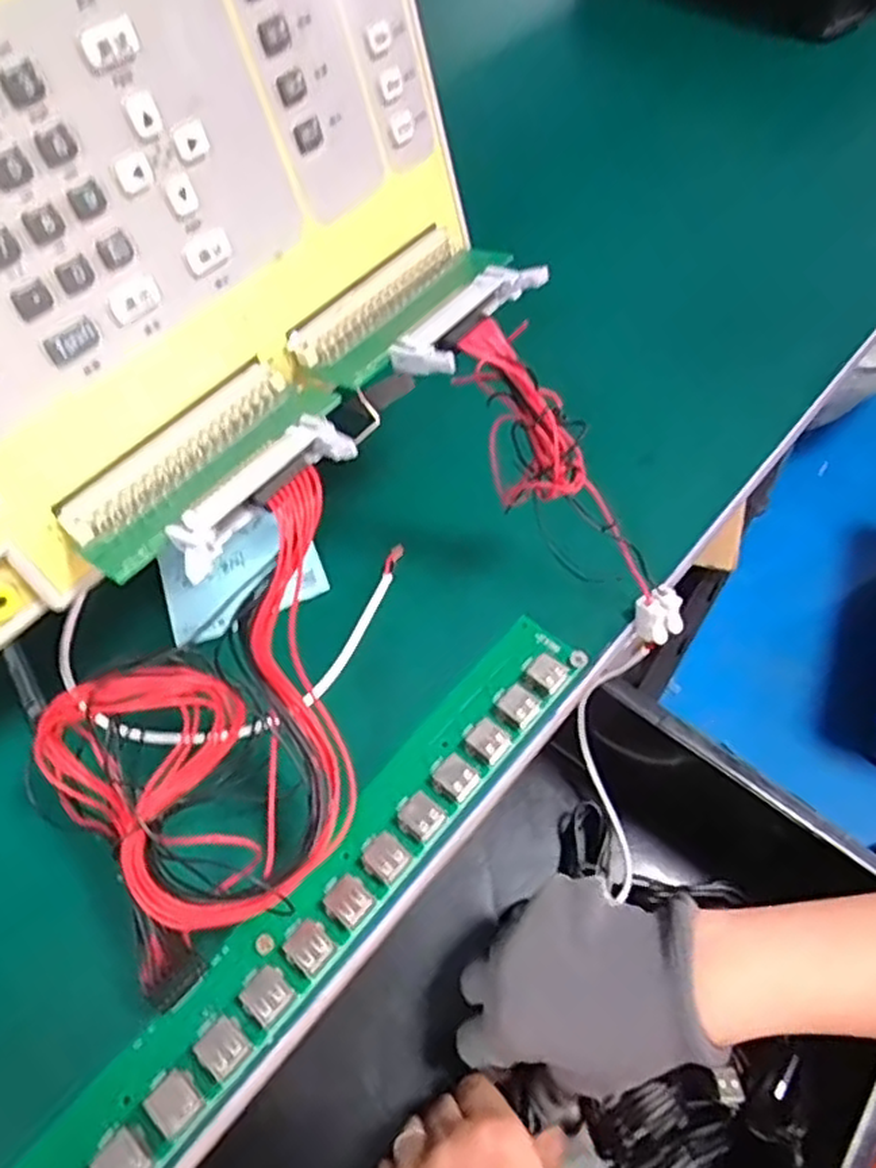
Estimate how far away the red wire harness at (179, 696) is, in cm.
26.0
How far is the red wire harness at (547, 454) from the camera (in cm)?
31.5
